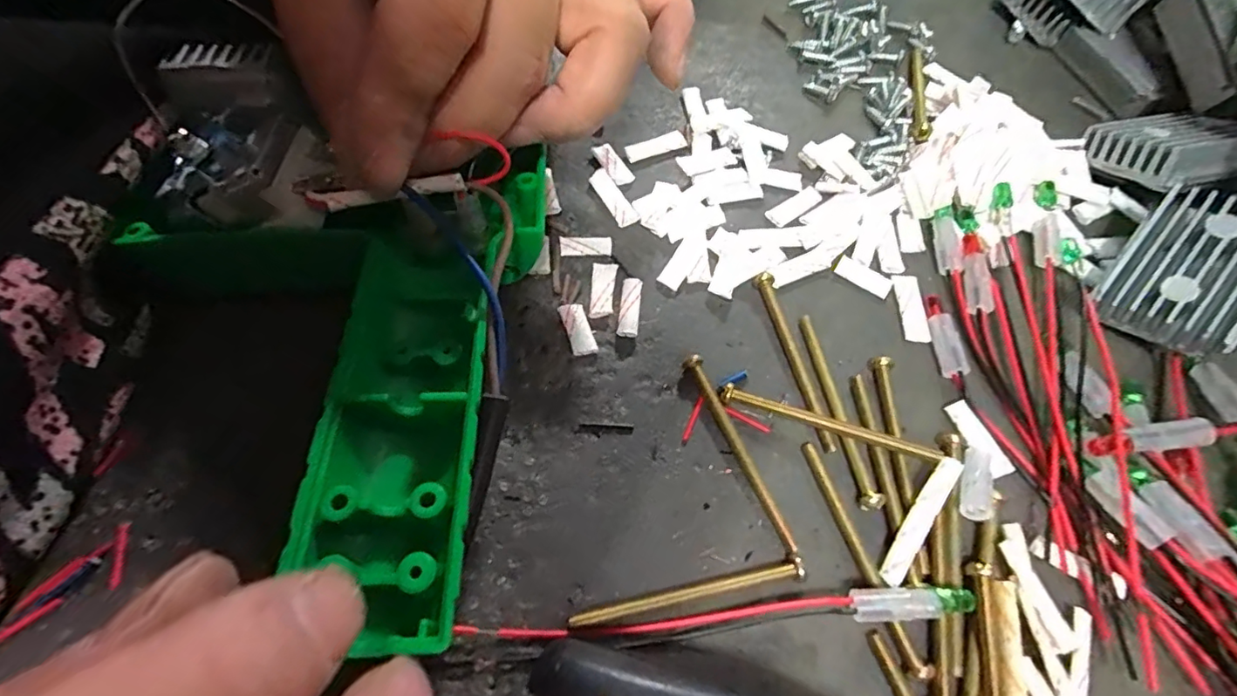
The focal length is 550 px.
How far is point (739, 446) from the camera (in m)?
0.143
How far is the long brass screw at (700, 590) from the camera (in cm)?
12.7
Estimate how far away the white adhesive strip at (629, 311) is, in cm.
16.7
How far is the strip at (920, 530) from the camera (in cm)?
13.4
